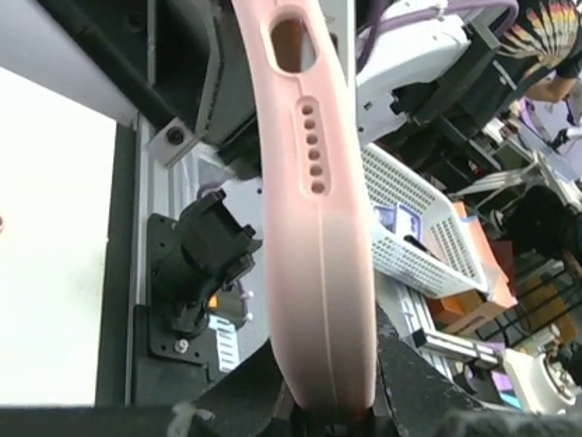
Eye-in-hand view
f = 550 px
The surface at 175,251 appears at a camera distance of 24.6 inches.
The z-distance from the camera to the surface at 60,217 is 24.2 inches.
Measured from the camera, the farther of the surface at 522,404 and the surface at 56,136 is the surface at 522,404.
